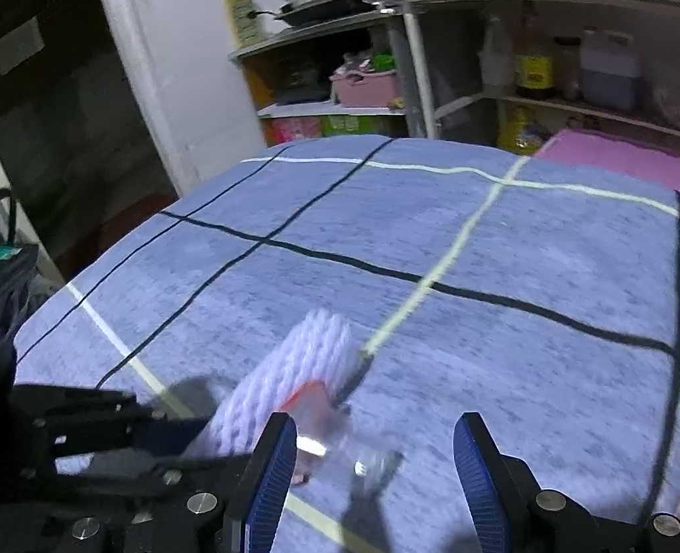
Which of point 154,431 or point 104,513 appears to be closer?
point 104,513

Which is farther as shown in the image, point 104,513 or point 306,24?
point 306,24

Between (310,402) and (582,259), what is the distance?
19.3 cm

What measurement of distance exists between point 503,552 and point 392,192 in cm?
33.6

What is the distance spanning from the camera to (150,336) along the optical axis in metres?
0.29

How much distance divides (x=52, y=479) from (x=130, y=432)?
0.06m

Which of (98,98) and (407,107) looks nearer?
(407,107)

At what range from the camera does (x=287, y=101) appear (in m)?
1.35

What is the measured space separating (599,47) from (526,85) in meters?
0.25

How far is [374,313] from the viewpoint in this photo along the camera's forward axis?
0.25 m

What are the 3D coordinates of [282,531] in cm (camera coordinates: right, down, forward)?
(-2.7, 10.8, 15.0)

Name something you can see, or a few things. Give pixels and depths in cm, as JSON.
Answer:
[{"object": "table", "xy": [508, 248], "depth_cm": 26.0}]

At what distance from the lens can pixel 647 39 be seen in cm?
68.6

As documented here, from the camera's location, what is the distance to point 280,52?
1308 mm

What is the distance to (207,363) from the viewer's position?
0.25 m

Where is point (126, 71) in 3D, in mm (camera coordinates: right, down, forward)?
(-770, -749, 1187)

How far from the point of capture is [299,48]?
4.119ft

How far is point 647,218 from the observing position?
0.807ft
